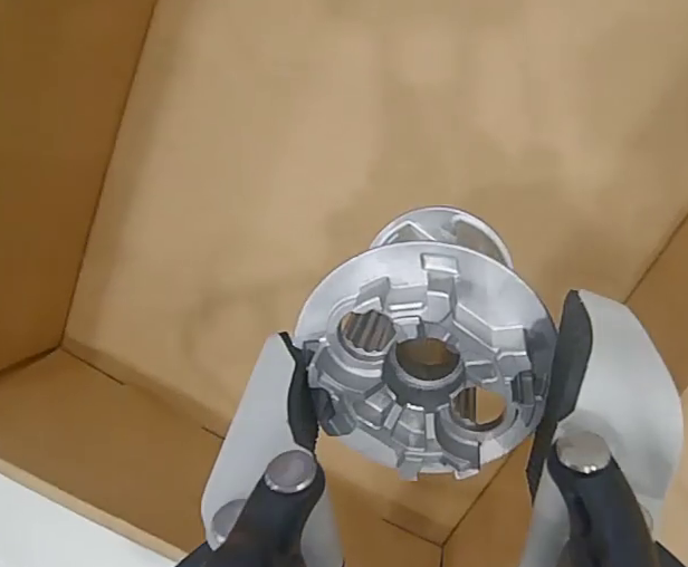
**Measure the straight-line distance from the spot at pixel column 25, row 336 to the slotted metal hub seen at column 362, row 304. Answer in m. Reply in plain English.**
Measured point to point, the spot at pixel column 25, row 336 and the slotted metal hub seen at column 362, row 304 are 0.181 metres apart.

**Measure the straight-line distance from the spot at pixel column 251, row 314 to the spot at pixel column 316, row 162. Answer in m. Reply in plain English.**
Measured point to point, the spot at pixel column 251, row 314 and the spot at pixel column 316, row 162 are 0.073 metres apart.

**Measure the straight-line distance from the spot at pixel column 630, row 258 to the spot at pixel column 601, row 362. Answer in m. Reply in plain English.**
Measured point to point, the spot at pixel column 630, row 258 and the spot at pixel column 601, row 362 are 0.117 metres apart.

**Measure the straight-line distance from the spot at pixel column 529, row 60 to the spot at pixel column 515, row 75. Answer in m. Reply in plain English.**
Measured point to point, the spot at pixel column 529, row 60 and the spot at pixel column 515, row 75 are 0.007 metres apart.

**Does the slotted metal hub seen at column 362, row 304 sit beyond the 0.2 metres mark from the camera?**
No.

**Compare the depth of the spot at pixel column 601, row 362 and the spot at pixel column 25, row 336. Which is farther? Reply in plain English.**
Between the spot at pixel column 601, row 362 and the spot at pixel column 25, row 336, the object deeper in the scene is the spot at pixel column 25, row 336.

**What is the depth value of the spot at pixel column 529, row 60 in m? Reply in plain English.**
The spot at pixel column 529, row 60 has a depth from the camera of 0.183 metres.

